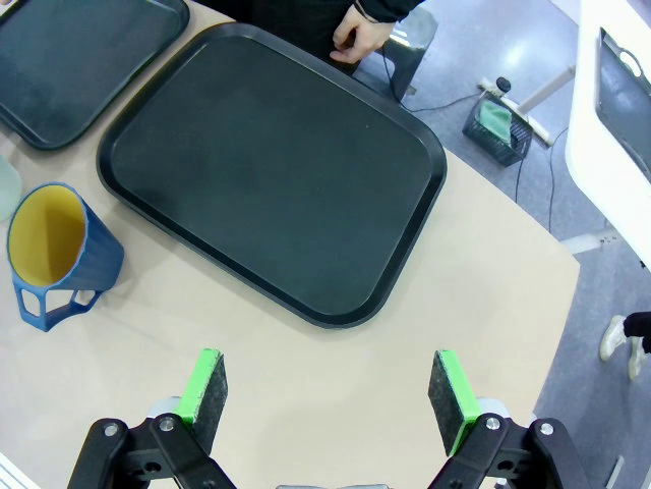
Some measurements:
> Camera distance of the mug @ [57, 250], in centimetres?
In this image, the depth of the mug @ [57, 250] is roughly 27.2cm.
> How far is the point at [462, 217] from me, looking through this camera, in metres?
From the lens, the point at [462, 217] is about 0.417m away.
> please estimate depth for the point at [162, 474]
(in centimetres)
The range from the camera to the point at [162, 474] is 8.5cm.
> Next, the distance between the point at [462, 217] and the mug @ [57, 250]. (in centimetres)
The distance of the point at [462, 217] from the mug @ [57, 250] is about 43.3cm.
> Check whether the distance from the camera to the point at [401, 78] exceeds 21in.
yes
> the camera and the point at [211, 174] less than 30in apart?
yes
